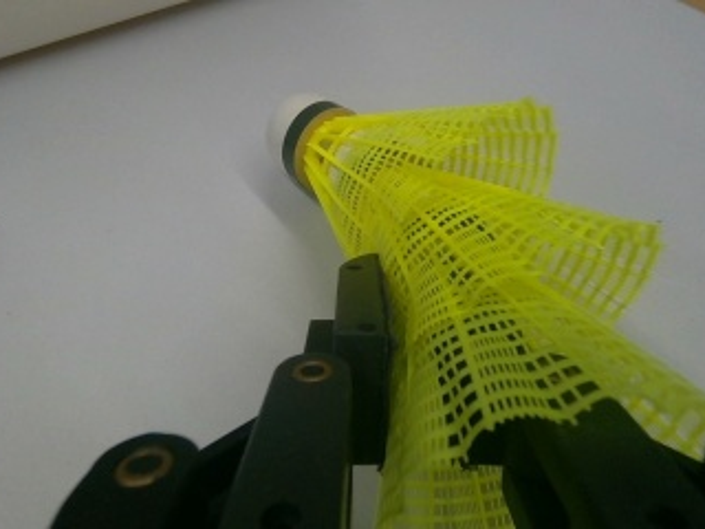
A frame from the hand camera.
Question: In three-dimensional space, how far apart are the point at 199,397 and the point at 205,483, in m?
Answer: They're about 0.062 m apart.

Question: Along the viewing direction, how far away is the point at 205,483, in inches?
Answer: Approximately 2.4 in.

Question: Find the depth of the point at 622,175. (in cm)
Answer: It's about 16.3 cm away.

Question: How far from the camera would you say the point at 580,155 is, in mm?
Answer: Roughly 168 mm.

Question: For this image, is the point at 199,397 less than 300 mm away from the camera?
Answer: Yes.

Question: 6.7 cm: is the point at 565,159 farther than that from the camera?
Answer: Yes.

